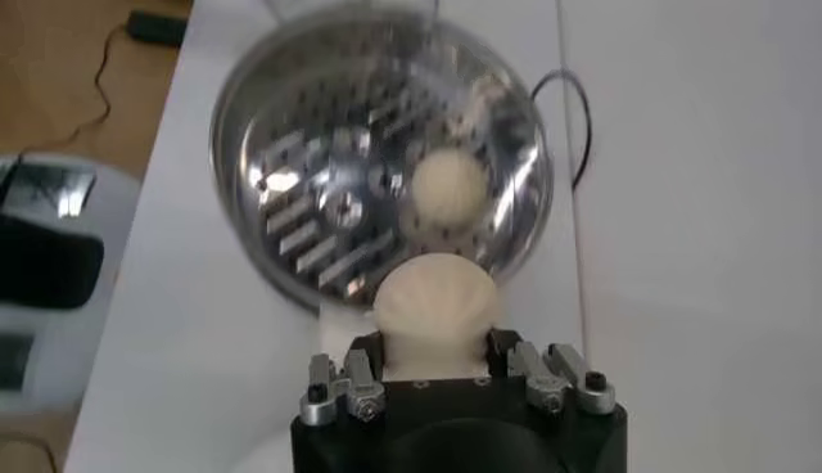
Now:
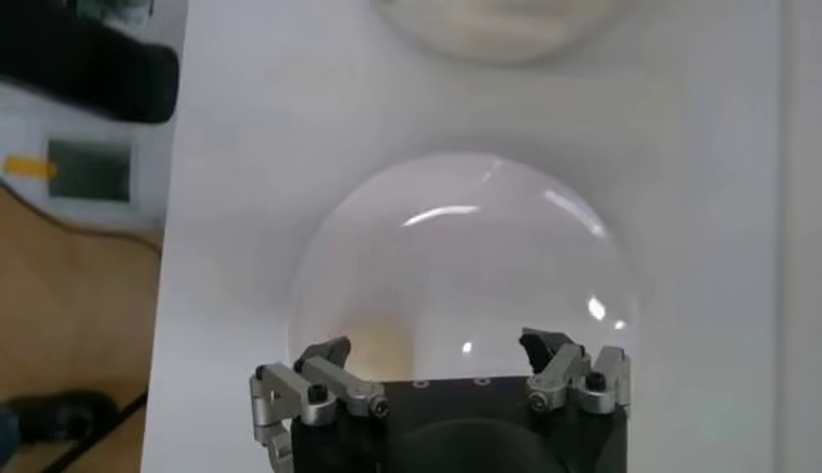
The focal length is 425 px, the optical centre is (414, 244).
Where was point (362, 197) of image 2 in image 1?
[248, 449]
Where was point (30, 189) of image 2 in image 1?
out of view
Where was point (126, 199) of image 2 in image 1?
[19, 387]
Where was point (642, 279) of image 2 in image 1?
out of view
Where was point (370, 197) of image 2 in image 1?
[255, 448]
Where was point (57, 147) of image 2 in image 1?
out of view
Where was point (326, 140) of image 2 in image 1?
[221, 395]
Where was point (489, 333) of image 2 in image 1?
out of view
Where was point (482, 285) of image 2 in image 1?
out of view
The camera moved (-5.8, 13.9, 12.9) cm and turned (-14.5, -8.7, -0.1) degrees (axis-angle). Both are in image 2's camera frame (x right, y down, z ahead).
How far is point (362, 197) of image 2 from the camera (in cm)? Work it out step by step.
Match in image 1: (248, 449)
Lens distortion: small
Without the rotation = (248, 449) rotated by (14.5, 8.7, 0.1) degrees = (329, 322)
Parallax in y = 322 - 197 = 125 px
Pixels from centre = 322 - 244 = 78 px
Depth = (focal length * move down - pixels from centre * move ahead) / parallax = (425 * 13.9 - 78 * 12.9) / 125 = (5907.5 - 1006.2) / 125 = 4901.3 / 125 = 39.2 cm
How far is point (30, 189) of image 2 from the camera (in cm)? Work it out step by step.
Match in image 1: out of view, so can't triangulate
Estimated depth ~ 83.4 cm
